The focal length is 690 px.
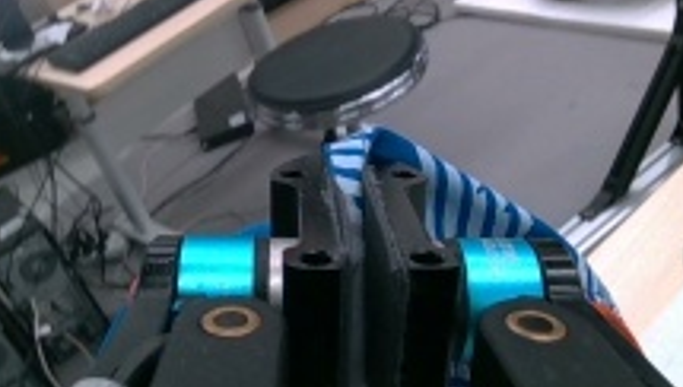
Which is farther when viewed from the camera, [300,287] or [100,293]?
[100,293]

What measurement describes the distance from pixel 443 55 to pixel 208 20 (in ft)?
3.78

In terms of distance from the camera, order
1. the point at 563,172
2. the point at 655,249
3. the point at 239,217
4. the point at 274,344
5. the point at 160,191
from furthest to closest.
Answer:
the point at 160,191 > the point at 239,217 > the point at 563,172 > the point at 655,249 > the point at 274,344

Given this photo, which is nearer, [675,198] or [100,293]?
[675,198]

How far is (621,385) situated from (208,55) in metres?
1.91

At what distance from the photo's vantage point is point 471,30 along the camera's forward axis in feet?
7.89

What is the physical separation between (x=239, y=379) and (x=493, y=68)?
218.6 cm

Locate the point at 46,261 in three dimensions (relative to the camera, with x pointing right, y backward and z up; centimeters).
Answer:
(-66.1, -148.7, -15.3)

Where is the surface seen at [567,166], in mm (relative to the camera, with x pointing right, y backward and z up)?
(533, -1704, 65)

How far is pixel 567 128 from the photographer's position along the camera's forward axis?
1817 mm

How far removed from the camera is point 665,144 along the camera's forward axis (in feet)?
5.38

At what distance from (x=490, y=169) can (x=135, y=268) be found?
0.95 metres

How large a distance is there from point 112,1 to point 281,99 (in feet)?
2.38

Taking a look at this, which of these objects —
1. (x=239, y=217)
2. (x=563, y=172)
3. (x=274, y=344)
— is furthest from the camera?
(x=239, y=217)

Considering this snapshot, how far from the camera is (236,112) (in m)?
2.29

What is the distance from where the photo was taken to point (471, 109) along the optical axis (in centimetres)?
200.8

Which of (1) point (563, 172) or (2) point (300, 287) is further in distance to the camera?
(1) point (563, 172)

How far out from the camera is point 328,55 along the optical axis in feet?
3.94

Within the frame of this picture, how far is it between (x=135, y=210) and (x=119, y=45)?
22.80 inches

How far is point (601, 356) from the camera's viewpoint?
6.8cm

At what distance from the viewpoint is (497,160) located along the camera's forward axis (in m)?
1.79

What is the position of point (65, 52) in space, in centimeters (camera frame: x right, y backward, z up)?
(-55.7, -133.5, 28.4)

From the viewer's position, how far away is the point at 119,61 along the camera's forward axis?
1.27 metres
